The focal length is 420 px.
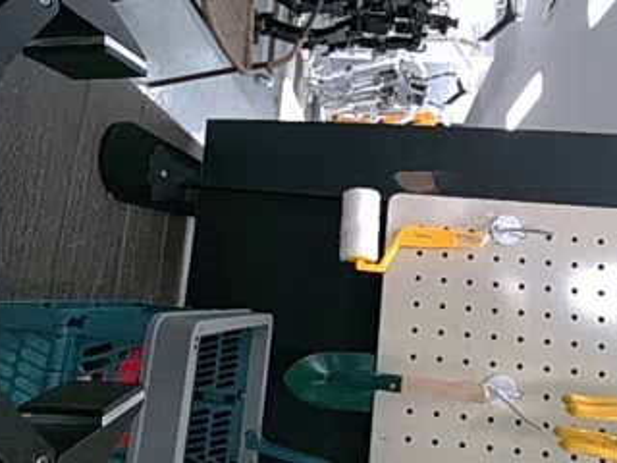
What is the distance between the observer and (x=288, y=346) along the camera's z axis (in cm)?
51.9

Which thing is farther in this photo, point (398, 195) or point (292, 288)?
point (292, 288)

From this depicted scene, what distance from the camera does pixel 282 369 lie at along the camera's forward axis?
517 millimetres

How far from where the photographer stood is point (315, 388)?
17.35 inches

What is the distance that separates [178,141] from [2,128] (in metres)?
0.252

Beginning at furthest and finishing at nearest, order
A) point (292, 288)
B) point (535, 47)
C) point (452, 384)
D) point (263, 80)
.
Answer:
point (535, 47)
point (263, 80)
point (292, 288)
point (452, 384)

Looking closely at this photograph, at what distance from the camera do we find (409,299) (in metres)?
0.466

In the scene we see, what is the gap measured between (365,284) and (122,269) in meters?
0.271

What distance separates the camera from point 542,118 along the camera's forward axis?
3536 millimetres

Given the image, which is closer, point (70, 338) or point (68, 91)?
point (70, 338)

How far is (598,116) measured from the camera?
3046 millimetres

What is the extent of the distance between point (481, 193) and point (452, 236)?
3.96 inches

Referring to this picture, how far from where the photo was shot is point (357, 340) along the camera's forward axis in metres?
0.504

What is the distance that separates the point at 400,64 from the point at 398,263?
13.095 feet

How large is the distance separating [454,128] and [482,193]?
9.6 cm

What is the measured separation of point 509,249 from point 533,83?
4016mm

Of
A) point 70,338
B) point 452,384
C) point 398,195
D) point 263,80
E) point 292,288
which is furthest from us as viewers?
point 263,80

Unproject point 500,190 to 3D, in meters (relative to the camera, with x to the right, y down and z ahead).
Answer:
(0.244, -0.053, 0.509)

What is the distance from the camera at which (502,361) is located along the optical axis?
17.26 inches

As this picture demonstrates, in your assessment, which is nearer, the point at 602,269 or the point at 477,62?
the point at 602,269

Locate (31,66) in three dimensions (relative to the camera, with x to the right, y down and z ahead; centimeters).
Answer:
(-20.4, -12.3, 32.7)

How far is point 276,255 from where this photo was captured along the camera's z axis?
0.540 meters

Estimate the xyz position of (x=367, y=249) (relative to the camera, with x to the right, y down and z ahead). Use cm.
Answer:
(6.4, 2.0, 44.9)
